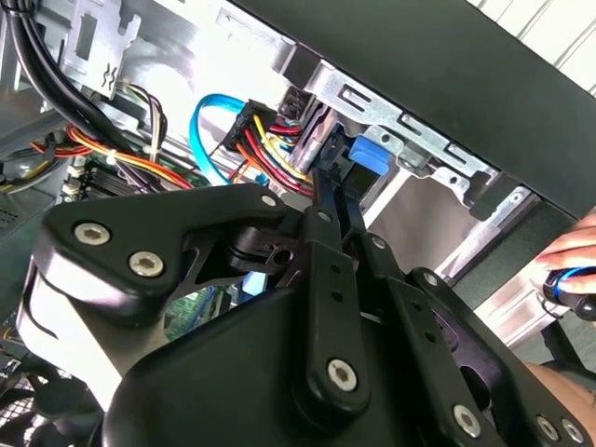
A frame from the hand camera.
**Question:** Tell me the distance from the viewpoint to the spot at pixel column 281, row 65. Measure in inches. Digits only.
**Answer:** 4.9

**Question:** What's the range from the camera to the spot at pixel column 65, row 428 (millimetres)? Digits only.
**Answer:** 320

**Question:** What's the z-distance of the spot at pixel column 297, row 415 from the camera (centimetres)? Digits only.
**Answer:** 6.2

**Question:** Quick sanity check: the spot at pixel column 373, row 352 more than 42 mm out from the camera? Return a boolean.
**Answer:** True

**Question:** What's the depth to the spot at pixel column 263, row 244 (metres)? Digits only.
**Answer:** 0.115

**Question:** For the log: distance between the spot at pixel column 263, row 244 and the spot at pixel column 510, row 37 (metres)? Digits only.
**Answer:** 0.101

